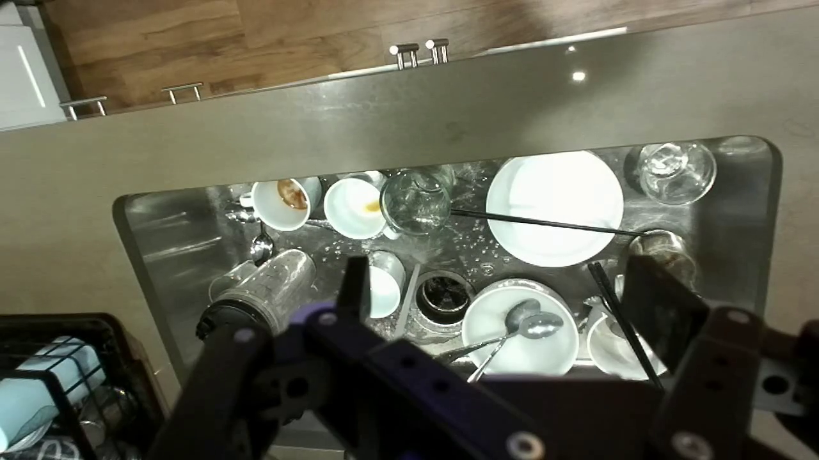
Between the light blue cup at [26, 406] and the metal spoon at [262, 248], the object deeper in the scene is the metal spoon.
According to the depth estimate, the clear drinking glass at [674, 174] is 22 inches from the camera.
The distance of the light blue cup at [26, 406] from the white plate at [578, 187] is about 28 inches.
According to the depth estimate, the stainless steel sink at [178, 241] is 27 inches from the camera.
